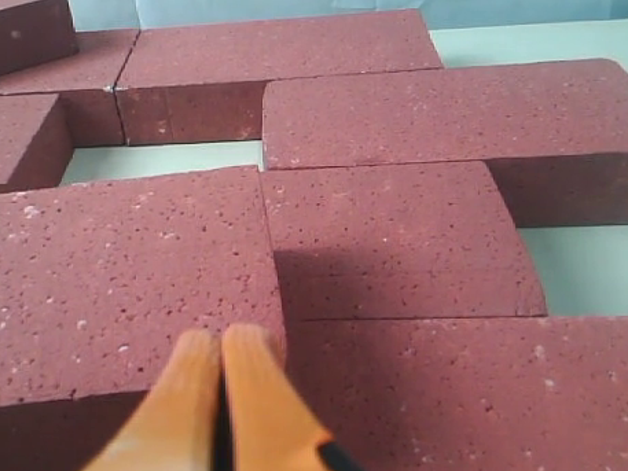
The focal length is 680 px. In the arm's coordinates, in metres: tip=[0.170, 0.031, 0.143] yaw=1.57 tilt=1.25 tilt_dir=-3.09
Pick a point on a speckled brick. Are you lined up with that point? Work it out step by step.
Speckled brick: at (374, 242)
Spot straight below the gripper: below the picture
Error right in the picture ≈ 0.057 m
Error up in the picture ≈ 0.171 m
Picture right, in the arm's axes = (cos(yaw), sin(yaw)) = (cos(1.57), sin(1.57)) = (0.001, 1.000)
Picture up, in the arm's axes = (-sin(yaw), cos(yaw)) = (-1.000, 0.001)
Move = error right × picture right + error up × picture up = 0.057 × (0.001, 1.000) + 0.171 × (-1.000, 0.001) = (-0.171, 0.057) m
New position = tip + move = (0.170, 0.031) + (-0.171, 0.057) = (-0.001, 0.088) m
Length of the move = √((-0.171)² + 0.057²) = 0.180 m
Lined up (within 0.02 m)? 0.180 ≥ 0.02, so no
